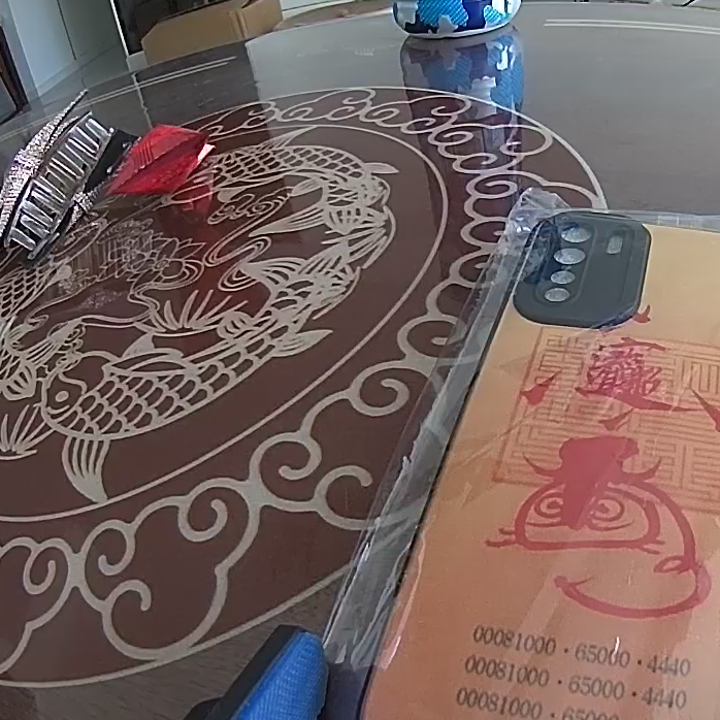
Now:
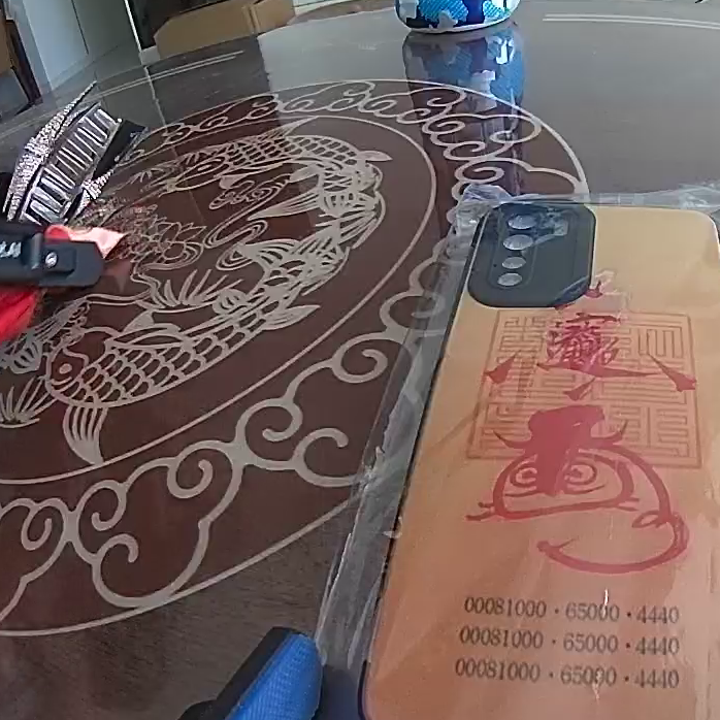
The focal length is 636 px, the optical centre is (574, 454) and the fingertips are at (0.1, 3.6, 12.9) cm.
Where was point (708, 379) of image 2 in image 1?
out of view
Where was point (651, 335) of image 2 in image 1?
[695, 369]
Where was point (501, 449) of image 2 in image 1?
[528, 474]
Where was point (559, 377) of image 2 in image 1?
[596, 404]
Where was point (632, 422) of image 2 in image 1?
[666, 460]
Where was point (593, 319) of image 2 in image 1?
[638, 345]
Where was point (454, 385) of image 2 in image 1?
[487, 402]
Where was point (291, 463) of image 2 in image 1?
[312, 504]
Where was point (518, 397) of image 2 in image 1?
[552, 421]
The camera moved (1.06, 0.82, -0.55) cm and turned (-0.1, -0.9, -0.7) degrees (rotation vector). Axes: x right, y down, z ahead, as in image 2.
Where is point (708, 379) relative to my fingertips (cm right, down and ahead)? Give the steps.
In image 1: out of view, so can't triangulate
Estimated depth ≈ 13.1 cm
Right of the camera = (x − centre x) × depth / focal length = (708 − 574) × 13.1 / 636 = 2.8 cm
Down from the camera = (y − centre y) × depth / focal length = (379 − 454) × 13.1 / 636 = -1.5 cm
Offset = (right, down, depth) − fingertips = (2.8, -1.5, 13.1) − (0.1, 3.6, 12.9) = (2.7, -5.1, 0.2) cm
Would the fingertips close on that exact spot? no
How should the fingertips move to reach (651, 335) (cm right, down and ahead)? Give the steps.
In image 1: (695, 369)
Lens distortion: small
With the camera's turn undone = (695, 369) rotated by (0.1, 0.9, 0.7) degrees = (706, 369)
Disparity in x = 706 − 651 = 55 px
Pixels from centre = 706 − 574 = 132 px
Depth = (focal length × move right − pixels from centre × move ahead) / disparity = (636 × 1.06 − 132 × (-0.55)) / 55 = (674.16 − (-72.6)) / 55 = 746.76 / 55 = 13.6 cm
Right of the camera = (x − centre x) × depth / focal length = (651 − 574) × 13.6 / 636 = 1.6 cm
Down from the camera = (y − centre y) × depth / focal length = (335 − 454) × 13.6 / 636 = -2.5 cm
Offset = (right, down, depth) − fingertips = (1.6, -2.5, 13.6) − (0.1, 3.6, 12.9) = (1.5, -6.1, 0.7) cm
Would the fingertips close on that exact spot? no
